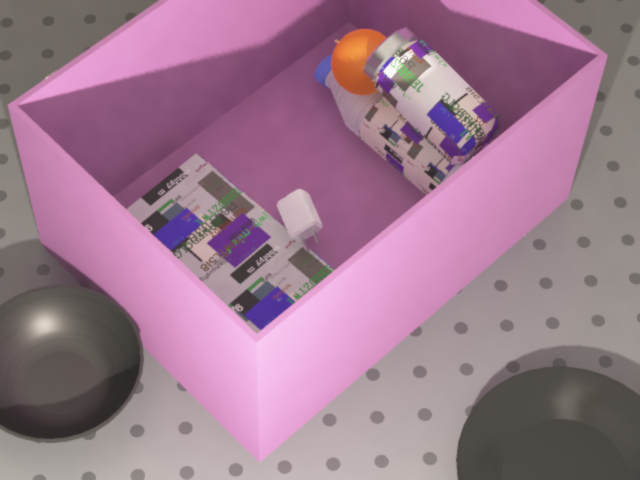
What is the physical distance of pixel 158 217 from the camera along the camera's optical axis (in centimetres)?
149.9

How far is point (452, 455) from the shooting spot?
1407mm

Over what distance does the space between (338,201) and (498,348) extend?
21.1cm

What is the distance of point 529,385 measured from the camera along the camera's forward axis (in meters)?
1.423

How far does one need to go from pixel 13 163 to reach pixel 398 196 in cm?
37.1

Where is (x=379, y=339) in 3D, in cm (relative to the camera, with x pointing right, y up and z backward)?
(5.2, -8.7, -141.7)

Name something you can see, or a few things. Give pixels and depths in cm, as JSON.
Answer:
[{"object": "jar", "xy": [431, 96], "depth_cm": 141.9}, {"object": "bowl", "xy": [65, 363], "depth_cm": 144.1}]

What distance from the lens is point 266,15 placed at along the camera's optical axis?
4.992 ft

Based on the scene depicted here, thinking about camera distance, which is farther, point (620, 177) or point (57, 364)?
point (620, 177)

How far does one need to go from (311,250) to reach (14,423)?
308mm

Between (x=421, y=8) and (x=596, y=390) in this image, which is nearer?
(x=596, y=390)

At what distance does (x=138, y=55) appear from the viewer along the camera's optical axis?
140.6 cm

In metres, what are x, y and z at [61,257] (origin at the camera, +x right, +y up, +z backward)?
(-0.236, -0.016, -1.483)

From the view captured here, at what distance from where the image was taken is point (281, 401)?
4.389 ft

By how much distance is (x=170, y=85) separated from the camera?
1.478 m

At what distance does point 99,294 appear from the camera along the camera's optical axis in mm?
1432

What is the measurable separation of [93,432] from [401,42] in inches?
17.03

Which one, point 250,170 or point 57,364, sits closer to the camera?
point 57,364
